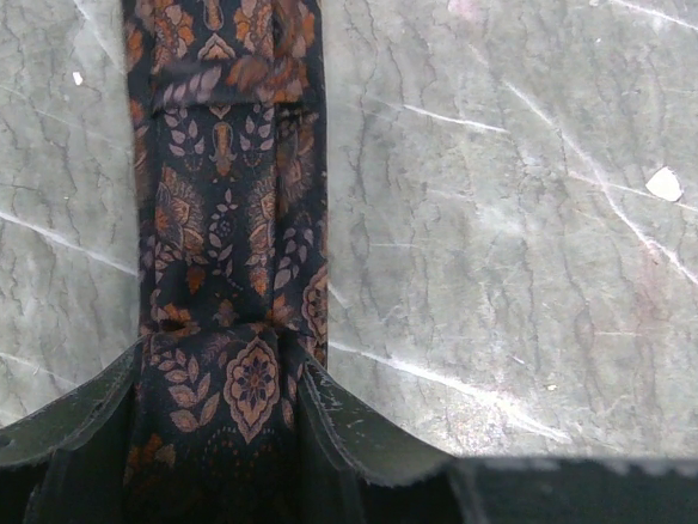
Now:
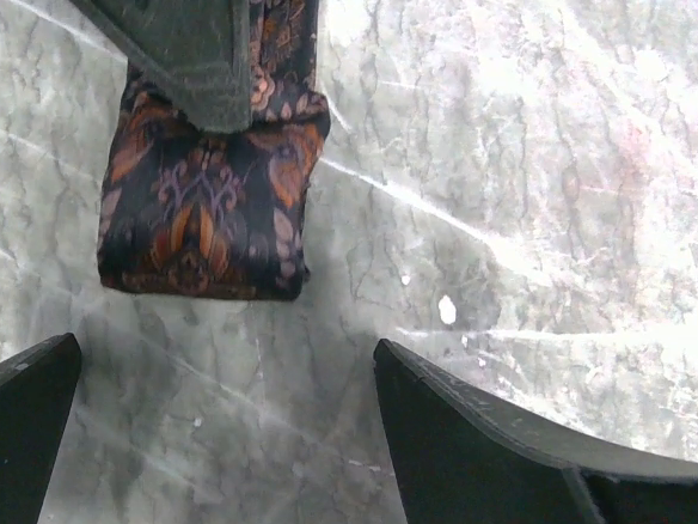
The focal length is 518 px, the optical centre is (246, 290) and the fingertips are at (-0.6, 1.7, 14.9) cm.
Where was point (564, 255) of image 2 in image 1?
[582, 408]
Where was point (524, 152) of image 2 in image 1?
[532, 302]
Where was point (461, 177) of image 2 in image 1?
[468, 339]
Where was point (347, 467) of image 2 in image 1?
out of view
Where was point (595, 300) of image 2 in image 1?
[618, 452]
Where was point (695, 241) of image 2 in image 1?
out of view
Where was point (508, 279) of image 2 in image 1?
[525, 441]
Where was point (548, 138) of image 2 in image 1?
[556, 283]
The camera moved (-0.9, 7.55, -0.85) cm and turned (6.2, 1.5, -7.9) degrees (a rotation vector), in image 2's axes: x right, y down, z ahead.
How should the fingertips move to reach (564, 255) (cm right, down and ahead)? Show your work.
Match in image 1: (582, 408)
Lens distortion: small
Corrected for the turn = (582, 408) rotated by (-6.2, -1.5, 7.9) degrees = (551, 512)
Parallax in y = 512 - 255 = 257 px
Pixels from centre = 512 - 290 = 222 px
Depth = (focal length * move down - pixels from centre * move ahead) / parallax = (518 * 7.55 - 222 * (-0.85)) / 257 = (3910.9 - (-188.7)) / 257 = 4099.6 / 257 = 16.0 cm
Right of the camera: about 10.0 cm
Down from the camera: about -1.1 cm
From the fingertips = (right, down, depth) - fingertips = (10.0, -1.1, 16.0) - (-0.6, 1.7, 14.9) = (10.6, -2.8, 1.1) cm
Between the fingers? no
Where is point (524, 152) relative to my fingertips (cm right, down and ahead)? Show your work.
Match in image 1: (532, 302)
Lens distortion: small
Corrected for the turn = (532, 302) rotated by (-6.2, -1.5, 7.9) degrees = (510, 396)
Parallax in y = 396 - 152 = 244 px
Pixels from centre = 396 - 290 = 106 px
Depth = (focal length * move down - pixels from centre * move ahead) / parallax = (518 * 7.55 - 106 * (-0.85)) / 244 = (3910.9 - (-90.1)) / 244 = 4001 / 244 = 16.4 cm
Right of the camera = (x - centre x) * depth / focal length = (524 - 246) * 16.4 / 518 = 8.8 cm
Down from the camera = (y - centre y) * depth / focal length = (152 - 290) * 16.4 / 518 = -4.4 cm
From the fingertips = (right, down, depth) - fingertips = (8.8, -4.4, 16.4) - (-0.6, 1.7, 14.9) = (9.4, -6.1, 1.5) cm
Between the fingers? no
